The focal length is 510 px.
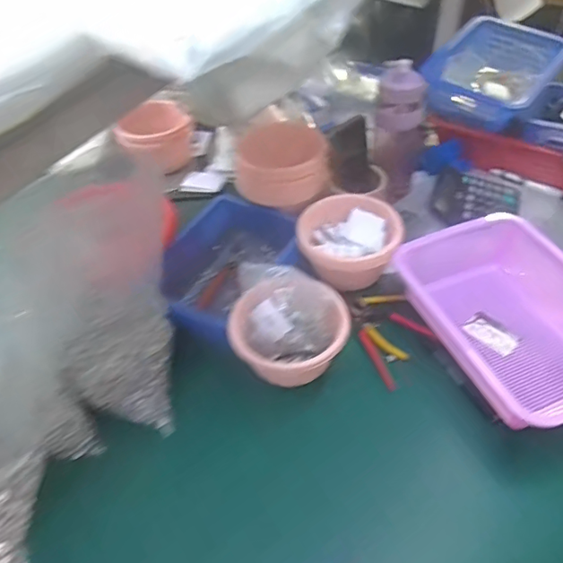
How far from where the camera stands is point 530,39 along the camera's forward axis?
100.3 centimetres

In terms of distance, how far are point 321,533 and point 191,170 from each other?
28.72 inches

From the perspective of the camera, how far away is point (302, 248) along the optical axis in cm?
76.7

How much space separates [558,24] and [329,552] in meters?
1.97

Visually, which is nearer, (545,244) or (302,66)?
(302,66)

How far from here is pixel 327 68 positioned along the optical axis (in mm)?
1130

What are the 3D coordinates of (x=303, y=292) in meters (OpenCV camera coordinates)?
(0.030, 0.015, 0.684)

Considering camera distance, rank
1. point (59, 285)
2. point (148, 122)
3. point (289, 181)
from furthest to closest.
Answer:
point (148, 122) → point (289, 181) → point (59, 285)

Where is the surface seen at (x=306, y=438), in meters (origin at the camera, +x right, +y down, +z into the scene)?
(0.031, 0.200, 0.644)

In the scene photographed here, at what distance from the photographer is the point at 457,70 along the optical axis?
1.01 m

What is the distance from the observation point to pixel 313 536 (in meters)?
0.61

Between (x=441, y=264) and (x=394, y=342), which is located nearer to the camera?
(x=394, y=342)

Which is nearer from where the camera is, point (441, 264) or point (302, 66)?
point (302, 66)

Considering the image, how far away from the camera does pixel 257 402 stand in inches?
25.86

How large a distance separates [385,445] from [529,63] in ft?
2.71

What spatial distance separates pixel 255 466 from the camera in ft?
2.08

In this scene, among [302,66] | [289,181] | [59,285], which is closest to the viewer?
[302,66]

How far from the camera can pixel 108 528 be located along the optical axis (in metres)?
0.60

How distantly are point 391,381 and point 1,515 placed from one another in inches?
19.25

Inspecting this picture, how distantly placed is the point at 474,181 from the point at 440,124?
16.2cm

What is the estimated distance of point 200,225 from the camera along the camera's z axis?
0.89 meters

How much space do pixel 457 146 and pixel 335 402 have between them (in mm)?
614

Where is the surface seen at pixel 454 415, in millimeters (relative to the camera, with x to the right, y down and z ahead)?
(236, 182, 688)
